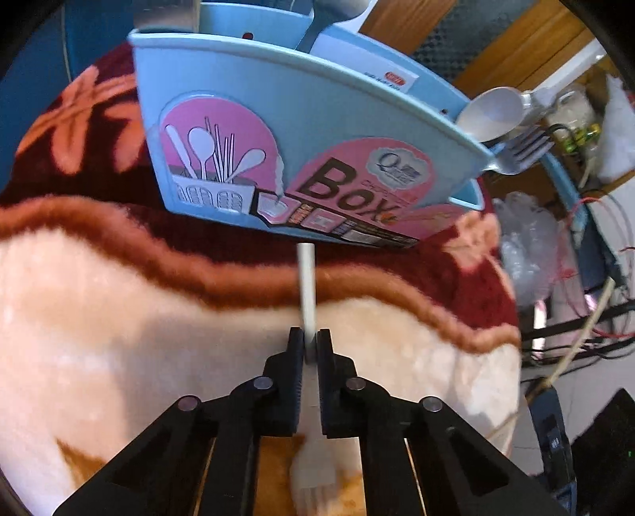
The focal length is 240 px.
Input: From the camera, how far is the spot at pixel (487, 247)?
Output: 24.6 centimetres
Input: Please report the distance between the lens and the spot at pixel (493, 230).
Output: 25.6 centimetres
Input: Please estimate how far the spot at pixel (487, 247) lies from the spot at pixel (493, 230).
Output: 3.5 centimetres
Input: What's the distance from my viewpoint to the spot at pixel (372, 280)?
Output: 15.7 centimetres
Input: From this vantage point, how far off is the spot at pixel (298, 118)?
Output: 6.8 centimetres
